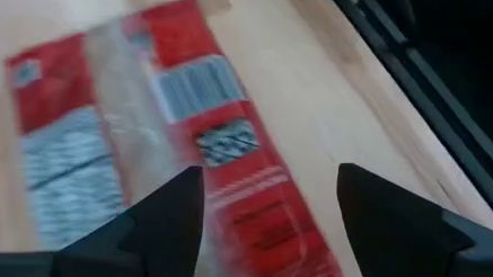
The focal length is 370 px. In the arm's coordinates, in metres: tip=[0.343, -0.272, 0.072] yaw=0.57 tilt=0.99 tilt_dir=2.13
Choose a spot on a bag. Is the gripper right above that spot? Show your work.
Bag: pixel (155, 136)
Going straight down, the gripper lands at: (259, 236)
Error right in the picture ≈ -0.046 m
Error up in the picture ≈ 0.043 m
Picture right, in the arm's axes = (cos(yaw), sin(yaw)) = (cos(0.57), sin(0.57)) = (0.842, 0.540)
Picture up, in the arm's axes = (-sin(yaw), cos(yaw)) = (-0.540, 0.842)
Move = error right · picture right + error up · picture up = -0.046 · (0.842, 0.540) + 0.043 · (-0.540, 0.842) = (-0.062, 0.011) m
Goal = tip + move = (0.343, -0.272) + (-0.062, 0.011) = (0.281, -0.261) m
Length of the move = √((-0.062)² + 0.011²) = 0.063 m
Lined up (within 0.02 m)? 0.063 ≥ 0.02, so no
